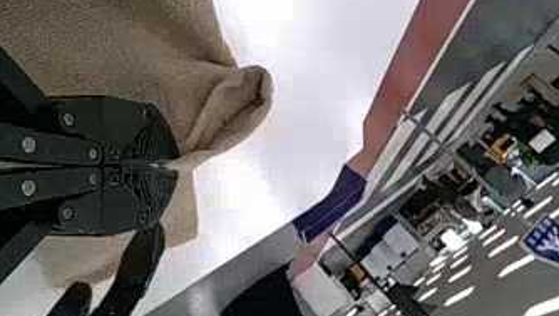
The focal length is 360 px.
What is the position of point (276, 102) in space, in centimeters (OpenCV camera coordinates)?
(-0.2, -6.7, 44.5)

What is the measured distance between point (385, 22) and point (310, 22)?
0.149 m

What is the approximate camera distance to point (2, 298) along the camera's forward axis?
387mm

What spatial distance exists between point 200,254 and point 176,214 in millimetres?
228

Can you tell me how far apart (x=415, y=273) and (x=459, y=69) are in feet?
19.935

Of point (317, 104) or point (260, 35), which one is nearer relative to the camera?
point (260, 35)

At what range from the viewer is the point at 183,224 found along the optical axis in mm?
460

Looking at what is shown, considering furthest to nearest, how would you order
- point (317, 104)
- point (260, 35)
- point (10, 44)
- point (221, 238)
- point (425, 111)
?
point (425, 111) → point (221, 238) → point (317, 104) → point (260, 35) → point (10, 44)

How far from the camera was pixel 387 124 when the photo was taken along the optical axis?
364.2cm

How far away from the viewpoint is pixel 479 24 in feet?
10.703

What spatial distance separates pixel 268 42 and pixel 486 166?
8.064 metres

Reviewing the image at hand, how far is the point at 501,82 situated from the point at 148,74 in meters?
6.523

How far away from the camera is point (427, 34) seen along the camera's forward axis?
2870mm

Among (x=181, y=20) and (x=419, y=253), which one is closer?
(x=181, y=20)

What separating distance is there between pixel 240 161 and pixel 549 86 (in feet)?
25.437

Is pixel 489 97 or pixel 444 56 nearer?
pixel 444 56

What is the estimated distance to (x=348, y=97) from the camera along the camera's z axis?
1.852ft

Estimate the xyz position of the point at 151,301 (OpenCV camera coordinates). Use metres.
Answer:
(-0.228, 0.257, 0.652)

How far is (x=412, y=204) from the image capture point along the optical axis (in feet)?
27.016

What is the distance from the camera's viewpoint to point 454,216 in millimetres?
7995

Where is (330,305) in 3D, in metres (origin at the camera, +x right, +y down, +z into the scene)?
(0.877, 2.520, 6.094)

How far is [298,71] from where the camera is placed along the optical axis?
0.426m

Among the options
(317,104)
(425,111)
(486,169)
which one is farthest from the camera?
(486,169)
